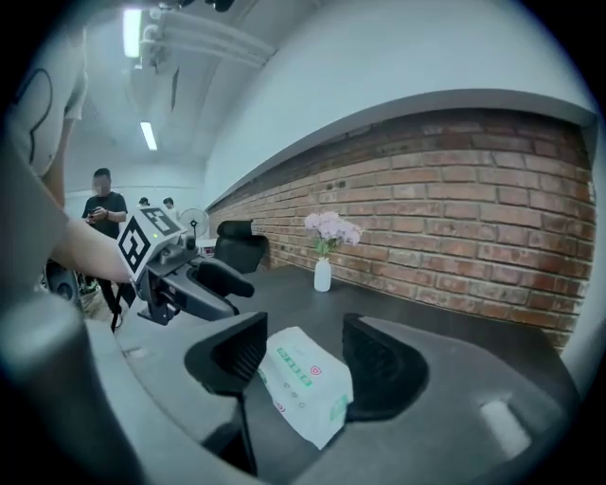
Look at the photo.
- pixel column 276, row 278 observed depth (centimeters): 66
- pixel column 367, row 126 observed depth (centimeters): 49
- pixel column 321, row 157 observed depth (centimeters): 70
